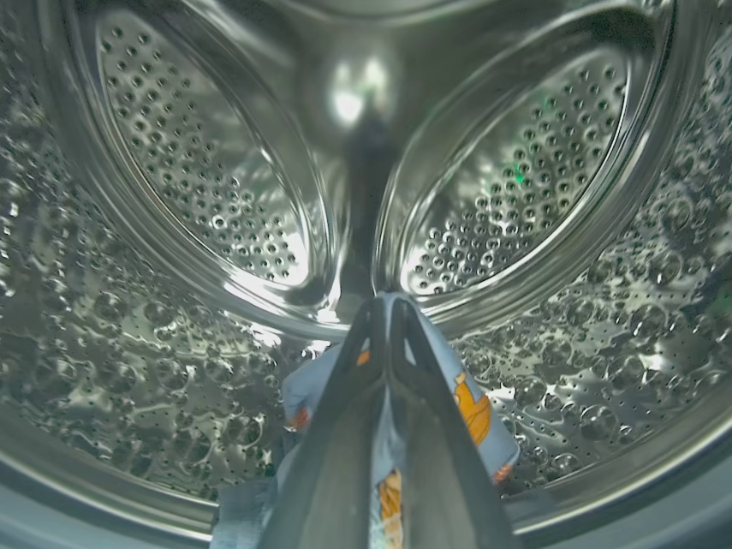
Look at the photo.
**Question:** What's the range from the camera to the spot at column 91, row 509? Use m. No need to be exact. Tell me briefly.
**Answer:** Along the camera's viewing axis, the spot at column 91, row 509 is 0.19 m out.

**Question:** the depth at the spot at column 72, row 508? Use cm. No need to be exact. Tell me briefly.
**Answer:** From the lens, the spot at column 72, row 508 is about 19 cm away.

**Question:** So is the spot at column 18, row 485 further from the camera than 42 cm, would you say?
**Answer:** No.

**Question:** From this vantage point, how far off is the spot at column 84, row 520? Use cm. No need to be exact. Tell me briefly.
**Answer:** The distance from the camera to the spot at column 84, row 520 is 19 cm.

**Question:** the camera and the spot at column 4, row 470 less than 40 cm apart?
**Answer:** Yes.

